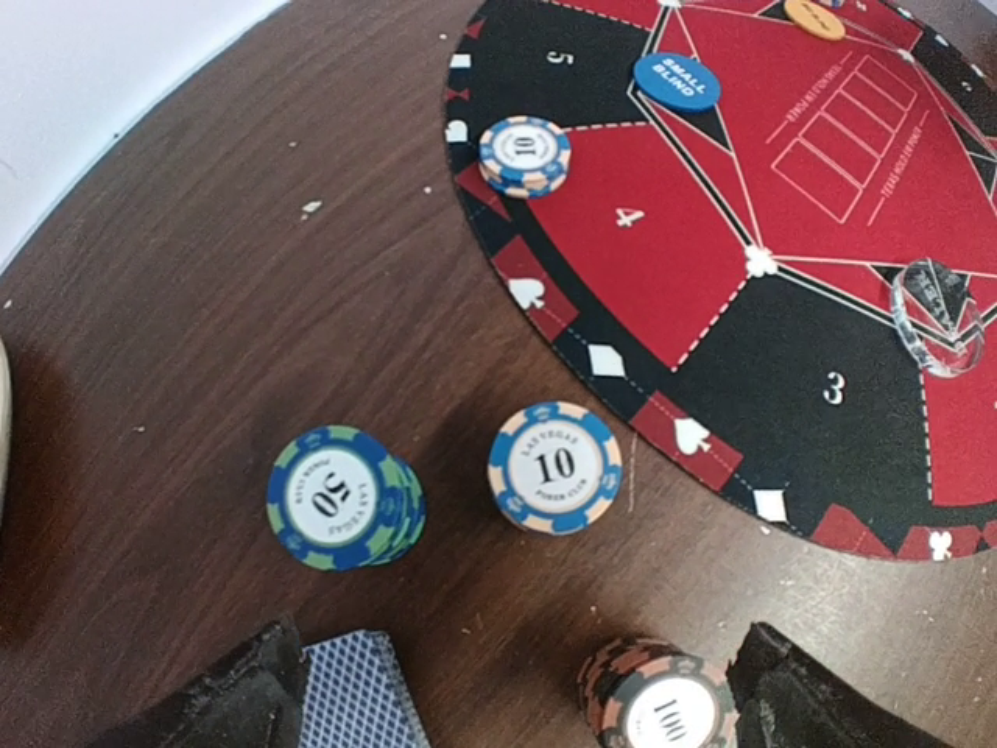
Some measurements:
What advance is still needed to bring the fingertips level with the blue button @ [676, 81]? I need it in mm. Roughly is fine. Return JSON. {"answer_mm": 224}
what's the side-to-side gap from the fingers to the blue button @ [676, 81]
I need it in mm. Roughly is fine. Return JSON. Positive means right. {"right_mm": 84}
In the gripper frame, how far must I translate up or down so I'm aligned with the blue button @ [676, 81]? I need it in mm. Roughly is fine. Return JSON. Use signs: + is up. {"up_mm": 139}
